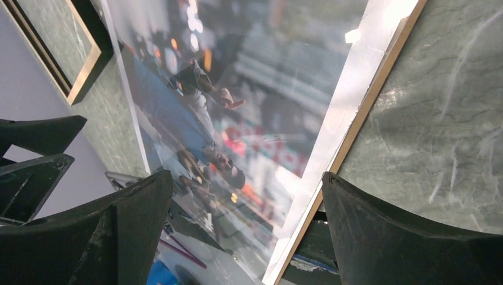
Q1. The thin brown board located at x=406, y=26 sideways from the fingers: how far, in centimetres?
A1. Right 7.2 cm.

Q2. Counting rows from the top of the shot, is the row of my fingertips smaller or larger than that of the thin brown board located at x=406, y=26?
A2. Larger.

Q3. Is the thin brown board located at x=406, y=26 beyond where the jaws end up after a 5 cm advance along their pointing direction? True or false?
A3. False.

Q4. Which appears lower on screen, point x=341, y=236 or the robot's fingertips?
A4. Point x=341, y=236.

